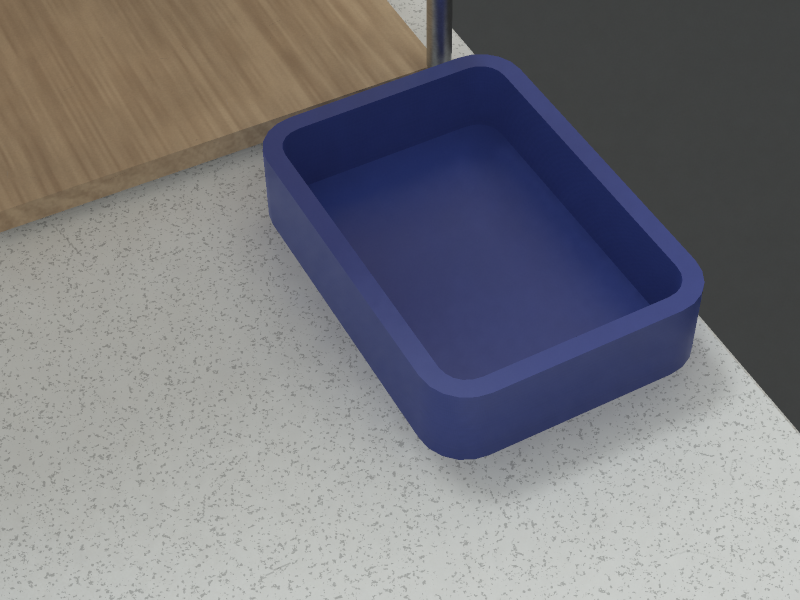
camera depth of the tray at pixel (x=480, y=253): 0.566 m.
camera depth of the spot at (x=26, y=59): 0.626 m.
camera depth of the spot at (x=118, y=163): 0.585 m.
